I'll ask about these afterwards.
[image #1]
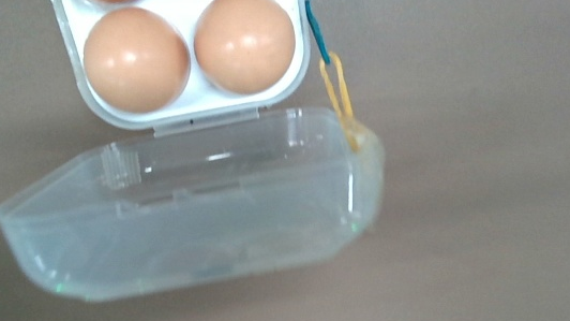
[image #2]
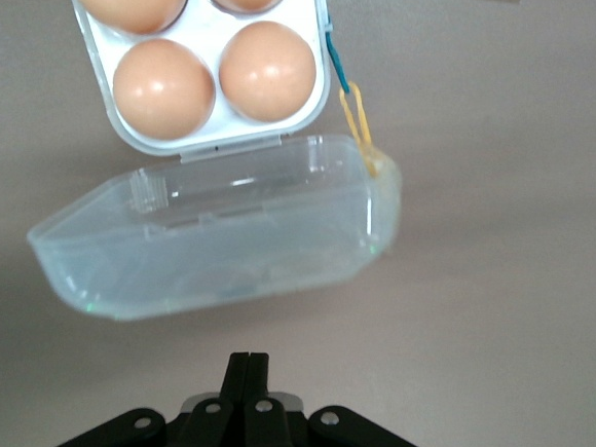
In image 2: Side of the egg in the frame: left.
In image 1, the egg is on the left.
